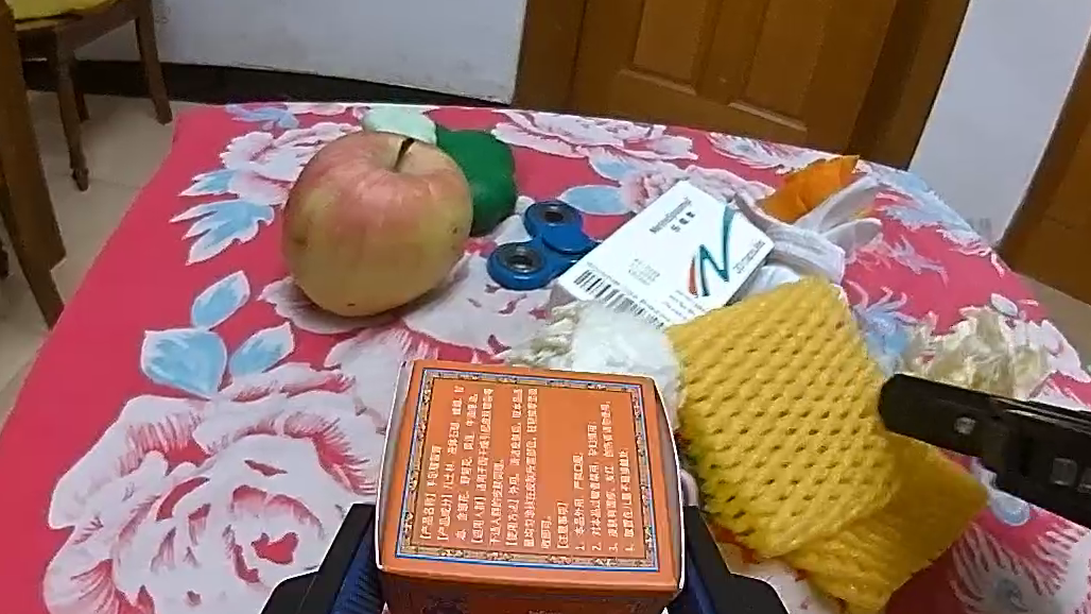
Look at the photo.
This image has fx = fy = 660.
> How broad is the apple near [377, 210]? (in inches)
About 2.7 in
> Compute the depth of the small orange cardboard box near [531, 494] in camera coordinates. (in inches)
About 4.1 in
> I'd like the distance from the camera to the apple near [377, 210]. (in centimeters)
About 21.8 cm
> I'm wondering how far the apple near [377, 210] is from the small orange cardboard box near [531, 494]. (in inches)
About 5.7 in
